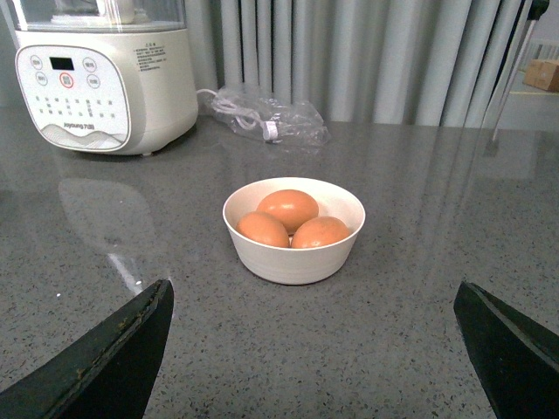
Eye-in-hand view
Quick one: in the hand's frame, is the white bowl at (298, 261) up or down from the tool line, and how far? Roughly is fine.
You'd move 3 inches down.
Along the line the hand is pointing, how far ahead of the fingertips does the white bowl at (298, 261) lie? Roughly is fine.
About 5 inches along the axis.
